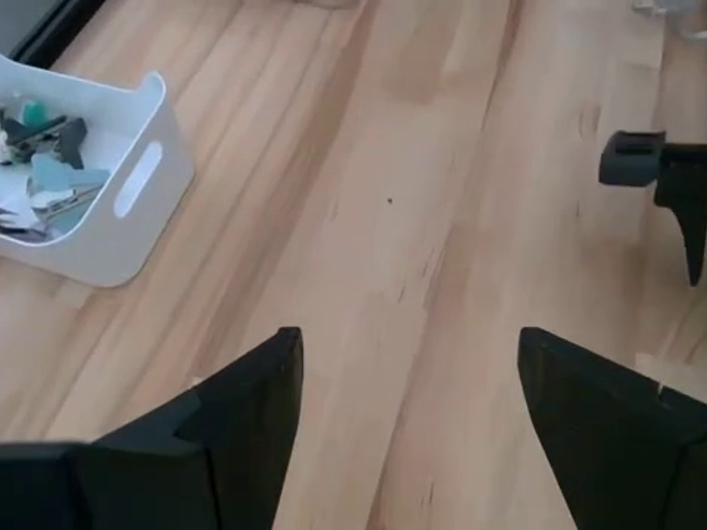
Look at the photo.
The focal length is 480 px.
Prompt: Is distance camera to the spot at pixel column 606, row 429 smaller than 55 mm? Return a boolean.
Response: false

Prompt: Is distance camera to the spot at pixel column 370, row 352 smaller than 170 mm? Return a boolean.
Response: false

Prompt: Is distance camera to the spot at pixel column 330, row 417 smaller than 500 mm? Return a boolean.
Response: true

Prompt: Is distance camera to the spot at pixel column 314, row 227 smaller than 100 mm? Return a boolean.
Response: false

